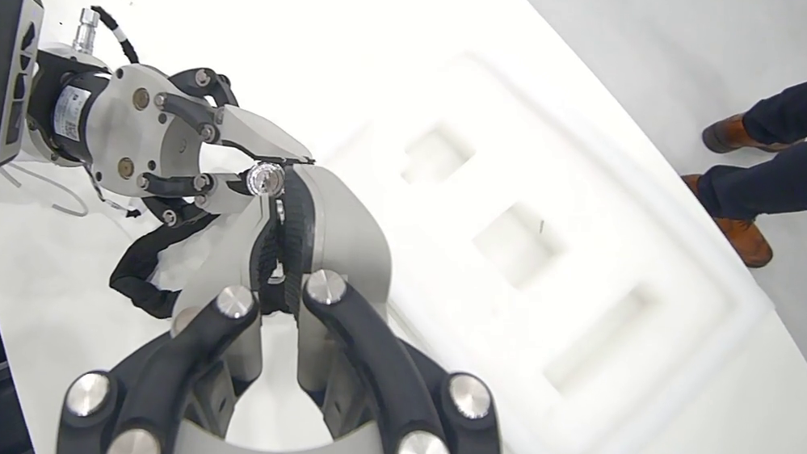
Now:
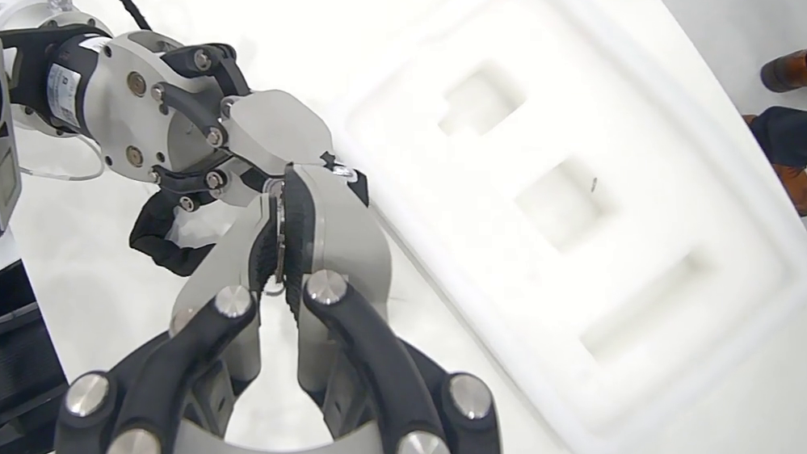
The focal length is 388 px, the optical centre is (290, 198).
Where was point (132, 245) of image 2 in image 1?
[112, 285]
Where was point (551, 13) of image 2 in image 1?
[494, 79]
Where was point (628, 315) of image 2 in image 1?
[585, 348]
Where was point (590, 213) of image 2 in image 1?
[541, 253]
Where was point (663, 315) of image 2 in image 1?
[618, 347]
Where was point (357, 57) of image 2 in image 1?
[328, 117]
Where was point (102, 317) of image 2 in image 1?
[71, 369]
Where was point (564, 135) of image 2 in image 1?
[512, 182]
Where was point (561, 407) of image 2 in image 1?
[531, 443]
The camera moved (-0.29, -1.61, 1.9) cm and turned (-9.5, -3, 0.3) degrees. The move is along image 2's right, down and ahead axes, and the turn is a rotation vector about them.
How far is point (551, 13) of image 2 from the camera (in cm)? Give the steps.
In image 1: (494, 79)
Lens distortion: too large to triangulate
Depth ≈ 25.3 cm
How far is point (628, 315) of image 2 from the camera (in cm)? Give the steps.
In image 1: (585, 348)
Lens distortion: too large to triangulate
Depth ≈ 23.4 cm
